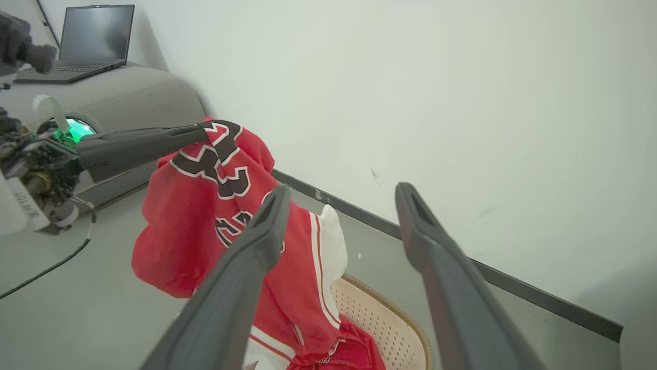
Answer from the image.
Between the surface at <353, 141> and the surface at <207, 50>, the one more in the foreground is the surface at <353, 141>.
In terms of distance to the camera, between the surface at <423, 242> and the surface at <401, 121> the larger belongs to the surface at <401, 121>.
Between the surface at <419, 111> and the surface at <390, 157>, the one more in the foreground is the surface at <419, 111>.
